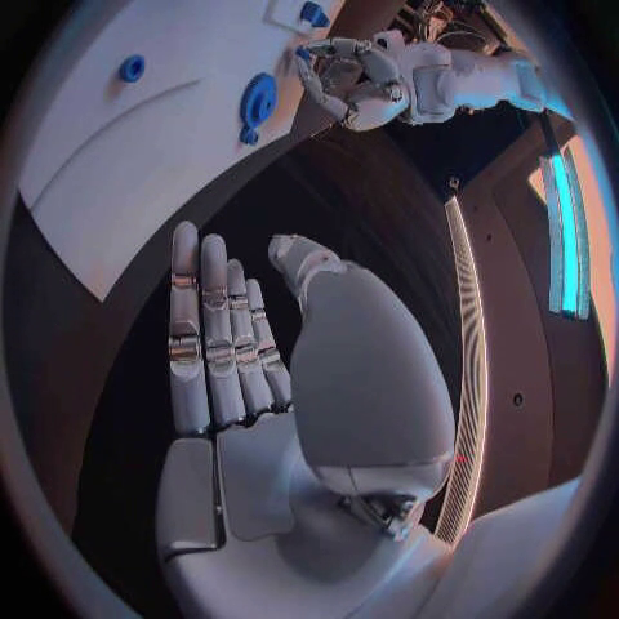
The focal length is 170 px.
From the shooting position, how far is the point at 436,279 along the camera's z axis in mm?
1365

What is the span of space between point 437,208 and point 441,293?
4.759ft

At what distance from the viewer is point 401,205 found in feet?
4.650

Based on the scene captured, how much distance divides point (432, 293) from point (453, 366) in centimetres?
58.7

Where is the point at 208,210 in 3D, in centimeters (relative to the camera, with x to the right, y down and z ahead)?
(-15.5, -12.7, 23.8)

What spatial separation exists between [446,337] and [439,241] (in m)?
0.991

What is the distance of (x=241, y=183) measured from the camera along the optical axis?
284 mm

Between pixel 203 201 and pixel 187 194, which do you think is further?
pixel 203 201

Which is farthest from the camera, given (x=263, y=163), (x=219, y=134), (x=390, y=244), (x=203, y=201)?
(x=390, y=244)

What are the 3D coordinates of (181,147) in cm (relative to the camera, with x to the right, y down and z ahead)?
(-11.8, -12.4, 11.3)

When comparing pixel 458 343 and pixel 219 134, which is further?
pixel 458 343

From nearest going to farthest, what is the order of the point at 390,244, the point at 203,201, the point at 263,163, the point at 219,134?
the point at 219,134 < the point at 203,201 < the point at 263,163 < the point at 390,244

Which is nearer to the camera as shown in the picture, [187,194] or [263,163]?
[187,194]

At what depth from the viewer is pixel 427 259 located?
4.494 feet

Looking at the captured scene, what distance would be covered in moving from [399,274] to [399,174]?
4.127 feet

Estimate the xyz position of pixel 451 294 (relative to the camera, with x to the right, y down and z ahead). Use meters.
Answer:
(1.589, -0.127, 1.471)

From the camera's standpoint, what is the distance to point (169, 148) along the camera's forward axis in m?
0.102

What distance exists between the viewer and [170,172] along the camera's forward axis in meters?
0.120

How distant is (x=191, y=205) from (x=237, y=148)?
0.302ft

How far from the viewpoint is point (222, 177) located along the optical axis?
0.229 metres

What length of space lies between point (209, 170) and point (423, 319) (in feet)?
4.606

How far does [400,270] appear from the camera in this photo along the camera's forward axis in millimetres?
1133

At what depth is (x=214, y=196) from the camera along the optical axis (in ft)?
0.773
